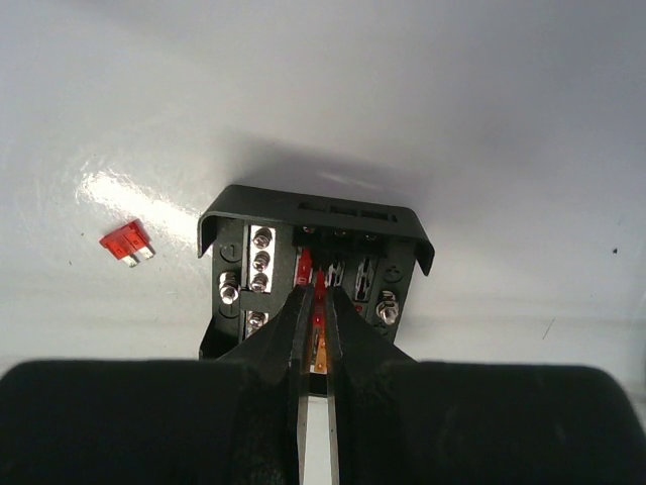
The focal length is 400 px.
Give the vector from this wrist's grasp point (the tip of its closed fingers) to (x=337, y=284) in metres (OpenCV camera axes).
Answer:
(0.010, -0.002, 0.011)

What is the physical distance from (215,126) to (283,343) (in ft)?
0.347

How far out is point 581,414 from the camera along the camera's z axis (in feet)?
0.102

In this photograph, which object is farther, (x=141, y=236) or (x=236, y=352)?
(x=141, y=236)

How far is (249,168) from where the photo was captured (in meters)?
0.167

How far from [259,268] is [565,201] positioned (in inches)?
5.26

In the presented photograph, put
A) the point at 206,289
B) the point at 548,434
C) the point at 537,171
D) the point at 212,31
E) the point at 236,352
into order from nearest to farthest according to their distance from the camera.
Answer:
the point at 548,434 → the point at 236,352 → the point at 212,31 → the point at 537,171 → the point at 206,289

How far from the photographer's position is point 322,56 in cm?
14.7

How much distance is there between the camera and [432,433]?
0.030m

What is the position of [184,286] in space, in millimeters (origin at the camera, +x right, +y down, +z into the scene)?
(-70, 20, 195)

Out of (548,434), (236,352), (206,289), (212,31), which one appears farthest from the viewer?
(206,289)

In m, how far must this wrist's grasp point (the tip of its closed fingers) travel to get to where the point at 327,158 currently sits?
0.056

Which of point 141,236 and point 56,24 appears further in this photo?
point 141,236

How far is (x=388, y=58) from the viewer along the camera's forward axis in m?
0.147

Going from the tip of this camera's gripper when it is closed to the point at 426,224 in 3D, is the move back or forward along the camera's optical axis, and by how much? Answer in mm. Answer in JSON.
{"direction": "forward", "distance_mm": 28}

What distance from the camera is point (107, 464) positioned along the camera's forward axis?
2.9cm

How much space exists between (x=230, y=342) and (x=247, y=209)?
7.2 cm

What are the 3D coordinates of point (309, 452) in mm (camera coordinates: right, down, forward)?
(-11, 131, 250)

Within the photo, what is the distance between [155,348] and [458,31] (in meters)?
0.205

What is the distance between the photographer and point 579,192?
16.9 centimetres

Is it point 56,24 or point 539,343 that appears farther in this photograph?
point 539,343

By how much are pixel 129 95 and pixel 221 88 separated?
0.037 m

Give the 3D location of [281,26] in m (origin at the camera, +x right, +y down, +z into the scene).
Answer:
(-0.016, -0.079, 0.143)

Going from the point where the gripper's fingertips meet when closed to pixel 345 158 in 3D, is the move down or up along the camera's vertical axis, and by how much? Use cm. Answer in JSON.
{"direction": "up", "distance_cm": 5.4}

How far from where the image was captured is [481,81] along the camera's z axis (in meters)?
0.150

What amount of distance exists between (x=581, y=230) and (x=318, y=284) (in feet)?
0.399

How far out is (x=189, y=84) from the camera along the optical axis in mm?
152
